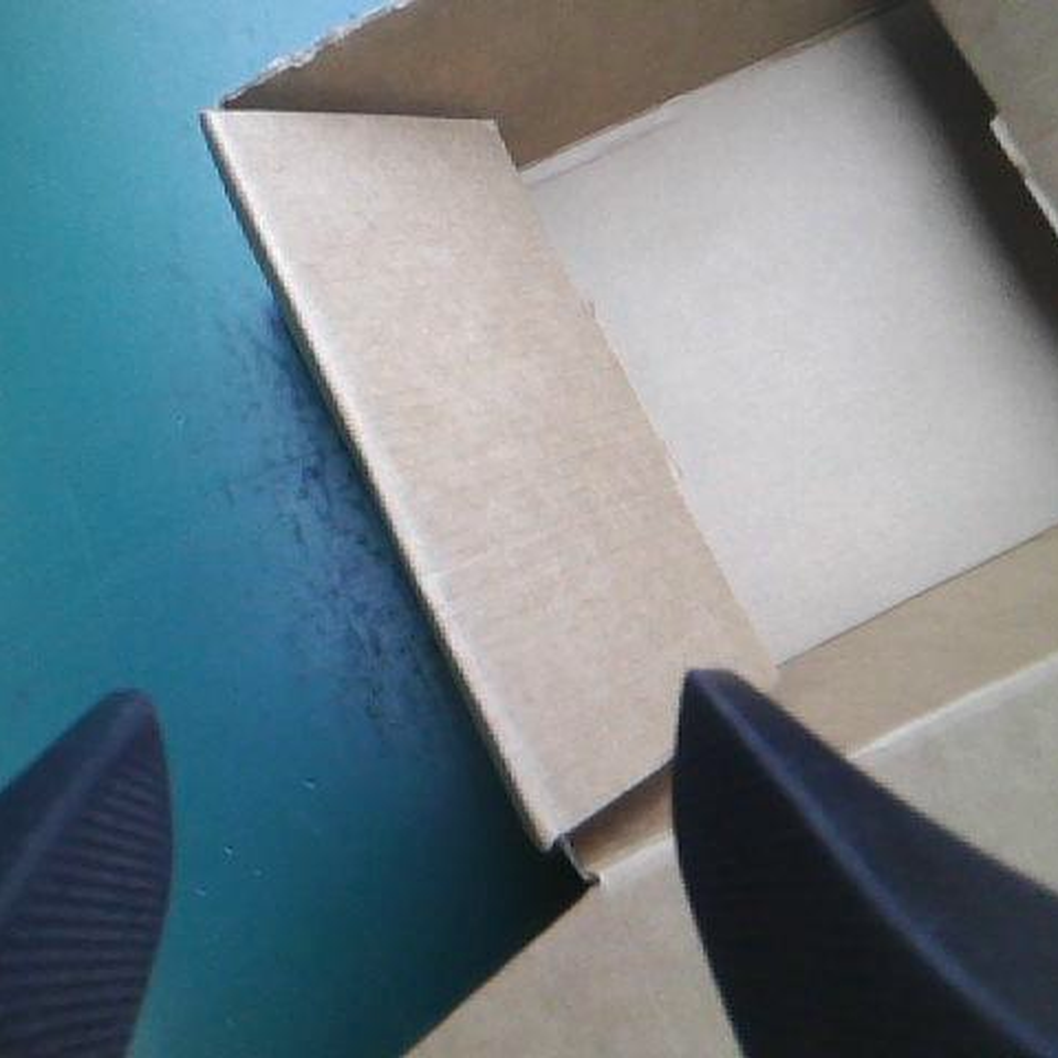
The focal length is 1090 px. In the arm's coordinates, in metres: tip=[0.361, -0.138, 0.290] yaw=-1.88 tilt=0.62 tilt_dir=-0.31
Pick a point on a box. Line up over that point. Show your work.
Box: at (704, 314)
Where the gripper would land: (420, 760)
Offset right in the image: about 0.091 m
Offset up in the image: about 0.131 m
Image right, in the arm's axes = (cos(yaw), sin(yaw)) = (cos(-1.88), sin(-1.88)) = (-0.304, -0.953)
Image up, in the arm's axes = (-sin(yaw), cos(yaw)) = (0.953, -0.304)
Move = offset right * image right + offset up * image up = 0.091 * (-0.304, -0.953) + 0.131 * (0.953, -0.304) = (0.097, -0.127) m
New position = tip + move = (0.361, -0.138) + (0.097, -0.127) = (0.458, -0.265) m
Distance to move = sqrt(0.097^2 + (-0.127)^2) = 0.160 m
Lined up before the move (within 0.02 m)? 0.160 >= 0.02, so no
